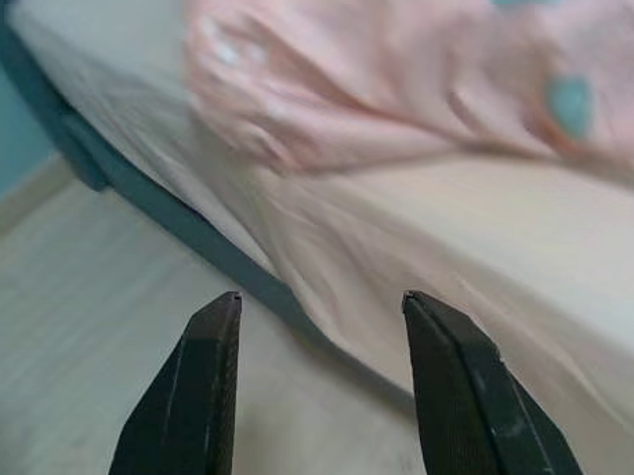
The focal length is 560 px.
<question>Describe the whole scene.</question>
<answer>The view looks down at the side of what seems to be a bed with a pale sheet hanging over its edge and a patterned cloth on top. A light floor is visible to the left, and two dark gripper fingers reach in from the bottom. The picture is quite blurry.</answer>
<question>How distant is the surface at (297, 55) from the point at (435, 40)? Tell me briefly.</question>
<answer>Best guess: 3.4 in.</answer>
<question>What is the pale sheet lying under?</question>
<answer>The pink patterned cloth</answer>
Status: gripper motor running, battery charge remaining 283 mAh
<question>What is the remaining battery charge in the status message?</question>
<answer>The remaining battery charge is 283 mAh.</answer>
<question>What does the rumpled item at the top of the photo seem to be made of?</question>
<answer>Soft fabric</answer>
<question>I'd like the distance from the camera to the surface at (499, 82). Tell me briefly.</question>
<answer>About 13.9 in from the camera.</answer>
<question>Pick the nearer of the surface at (36, 430) and the point at (435, 40). Answer in a sentence.</question>
<answer>The point at (435, 40) is nearer the lens.</answer>
